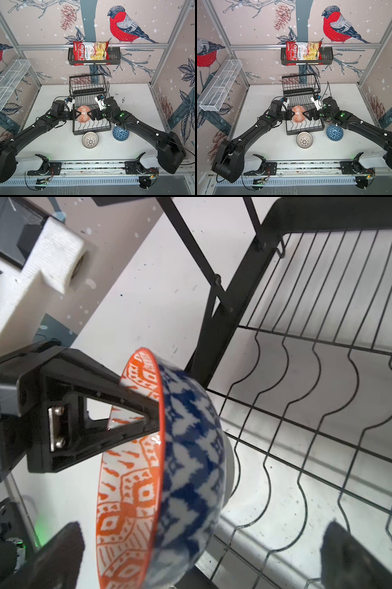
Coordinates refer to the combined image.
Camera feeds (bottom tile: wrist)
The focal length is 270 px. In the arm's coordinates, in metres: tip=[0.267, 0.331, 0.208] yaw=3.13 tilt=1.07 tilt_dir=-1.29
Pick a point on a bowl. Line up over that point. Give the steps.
Bowl: at (185, 458)
Spot straight below the gripper: (294, 543)
Error right in the picture: about -0.002 m
Error up in the picture: about 0.024 m
Picture right, in the arm's axes = (cos(yaw), sin(yaw)) = (cos(3.13), sin(3.13)) = (-1.000, 0.012)
Picture up, in the arm's axes = (-sin(yaw), cos(yaw)) = (-0.012, -1.000)
Move = error right * picture right + error up * picture up = -0.002 * (-1.000, 0.012) + 0.024 * (-0.012, -1.000) = (0.002, -0.024) m
Target = tip + move = (0.267, 0.331) + (0.002, -0.024) = (0.269, 0.307) m
Distance to move = sqrt(0.002^2 + (-0.024)^2) = 0.024 m
Already lined up (within 0.02 m)? 0.024 >= 0.02, so no
